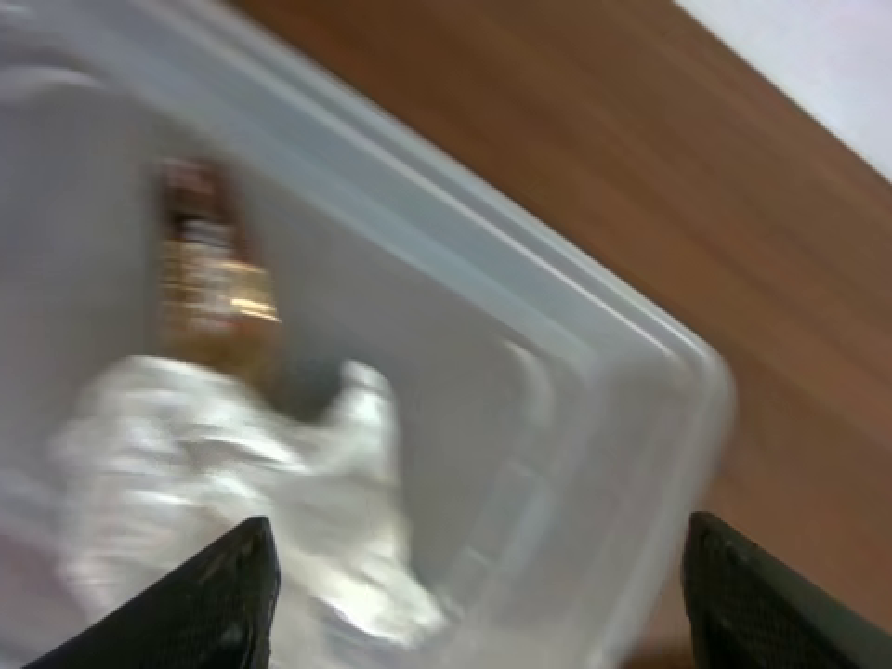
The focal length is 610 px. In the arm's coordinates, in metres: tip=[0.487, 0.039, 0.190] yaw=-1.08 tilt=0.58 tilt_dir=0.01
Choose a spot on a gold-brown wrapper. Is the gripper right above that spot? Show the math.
Gold-brown wrapper: pixel (216, 279)
Going straight down, the gripper lands at: (371, 436)
Gap right in the image ≈ -0.063 m
Gap up in the image ≈ 0.064 m
Image right, in the arm's axes = (cos(yaw), sin(yaw)) = (cos(-1.08), sin(-1.08)) = (0.471, -0.882)
Image up, in the arm's axes = (-sin(yaw), cos(yaw)) = (0.882, 0.471)
Move = gap right × image right + gap up × image up = -0.063 × (0.471, -0.882) + 0.064 × (0.882, 0.471) = (0.027, 0.086) m
Goal = tip + move = (0.487, 0.039) + (0.027, 0.086) = (0.514, 0.125) m
Length of the move = √(0.027² + 0.086²) = 0.090 m
Lined up (within 0.02 m)? 0.090 ≥ 0.02, so no
